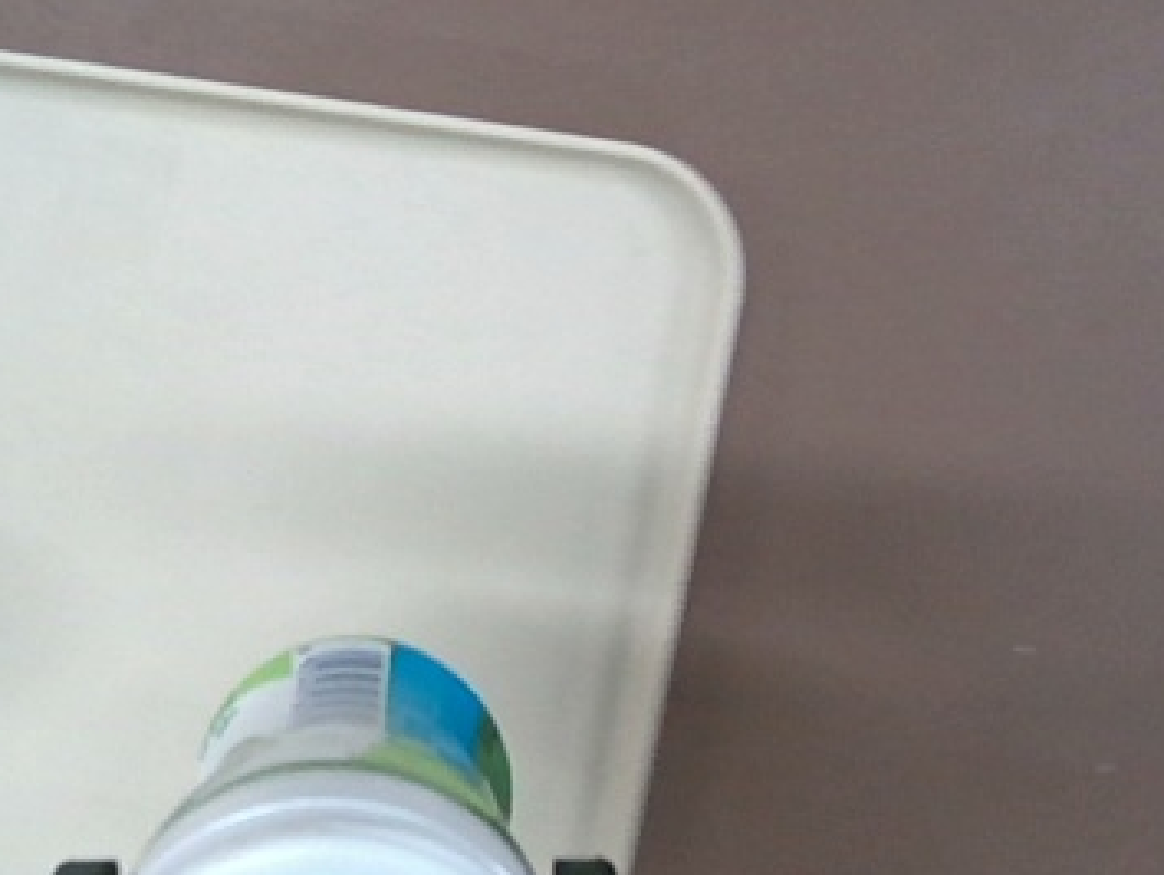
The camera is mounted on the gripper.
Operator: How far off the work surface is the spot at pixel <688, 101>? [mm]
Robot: 0 mm.
